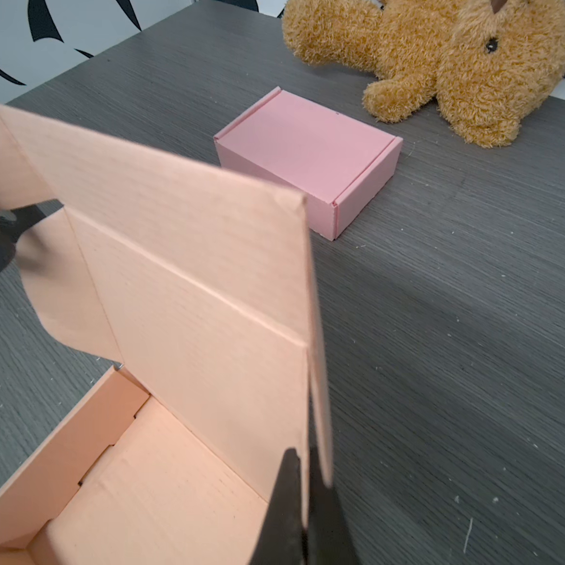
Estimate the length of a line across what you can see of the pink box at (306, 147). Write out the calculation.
Actual span: about 16.0 cm
Edge pixels: (249, 108), (374, 195)
Apparent span = sqrt((374 - 249)^2 + (195 - 108)^2) = 152 px
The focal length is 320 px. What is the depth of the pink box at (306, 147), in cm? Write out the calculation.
Distance = focal length * actual span / apparent span = 320 * 16.0 / 152 = 33.7 cm
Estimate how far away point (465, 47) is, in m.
0.313
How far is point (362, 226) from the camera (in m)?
0.301
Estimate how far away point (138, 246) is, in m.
0.104
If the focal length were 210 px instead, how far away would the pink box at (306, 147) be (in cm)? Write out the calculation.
Distance = focal length * actual span / apparent span = 210 * 16.0 / 152 = 22.1 cm
